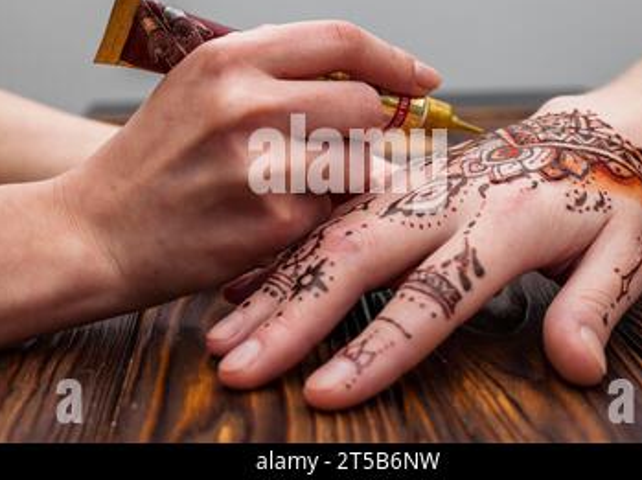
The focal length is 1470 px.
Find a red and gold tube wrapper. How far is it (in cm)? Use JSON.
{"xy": [184, 32], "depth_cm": 55.8}
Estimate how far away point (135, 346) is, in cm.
53.0
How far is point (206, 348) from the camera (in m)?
0.53
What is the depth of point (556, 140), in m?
0.60
